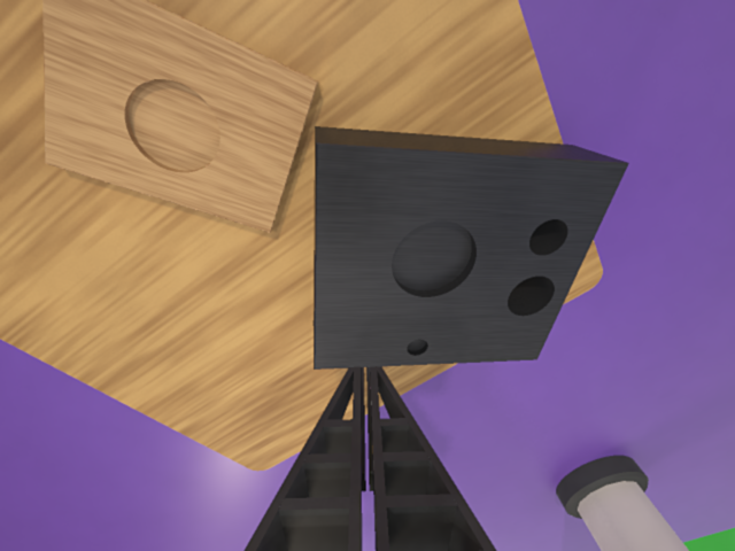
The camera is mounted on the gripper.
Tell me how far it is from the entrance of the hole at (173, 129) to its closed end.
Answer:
0.4cm
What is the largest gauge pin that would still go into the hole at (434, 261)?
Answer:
3.9cm
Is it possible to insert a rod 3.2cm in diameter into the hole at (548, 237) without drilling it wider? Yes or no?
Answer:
No
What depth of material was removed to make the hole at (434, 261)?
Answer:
0.6cm
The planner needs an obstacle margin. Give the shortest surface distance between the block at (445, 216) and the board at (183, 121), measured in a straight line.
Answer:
0.5cm
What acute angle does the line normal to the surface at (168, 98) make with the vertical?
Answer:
0 deg
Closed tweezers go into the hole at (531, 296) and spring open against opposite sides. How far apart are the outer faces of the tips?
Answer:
2.5cm
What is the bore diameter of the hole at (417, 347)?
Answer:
1.2cm
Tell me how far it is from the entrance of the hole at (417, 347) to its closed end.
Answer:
0.4cm
